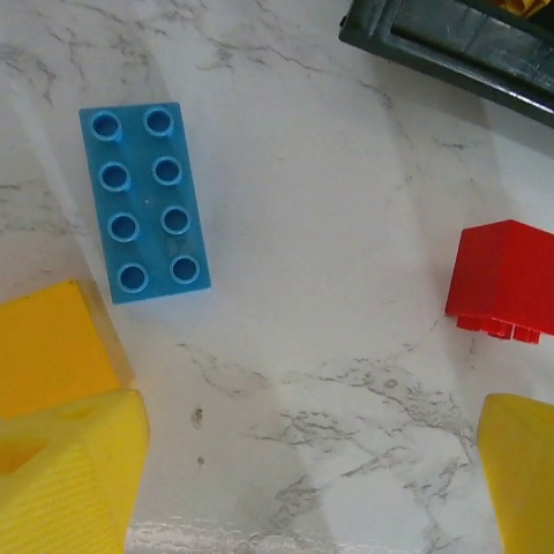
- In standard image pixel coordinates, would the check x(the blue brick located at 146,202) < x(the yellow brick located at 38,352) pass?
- No.
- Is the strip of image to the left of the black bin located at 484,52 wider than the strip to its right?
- Yes.
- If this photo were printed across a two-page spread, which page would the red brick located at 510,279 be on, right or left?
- Right.
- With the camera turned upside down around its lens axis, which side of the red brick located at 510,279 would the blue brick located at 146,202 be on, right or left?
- Right.
